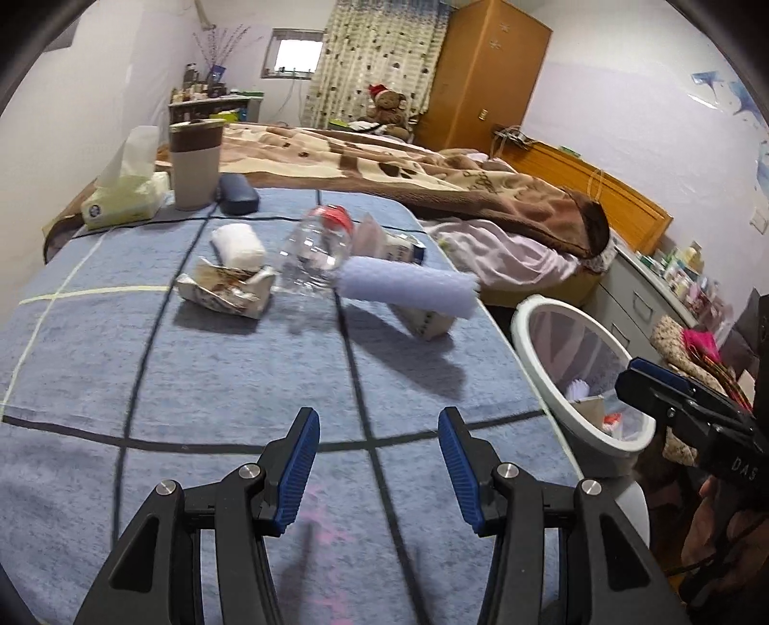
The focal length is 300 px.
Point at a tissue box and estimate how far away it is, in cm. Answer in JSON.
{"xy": [145, 196], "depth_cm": 28.1}
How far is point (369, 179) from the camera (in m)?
0.79
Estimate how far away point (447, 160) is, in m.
1.08
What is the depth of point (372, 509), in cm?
14.6
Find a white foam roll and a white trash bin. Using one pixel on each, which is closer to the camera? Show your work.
White foam roll: pixel (366, 279), depth ≈ 23.1 cm
White trash bin: pixel (562, 345), depth ≈ 40.7 cm
Depths: 23.1 < 40.7
Answer: white foam roll
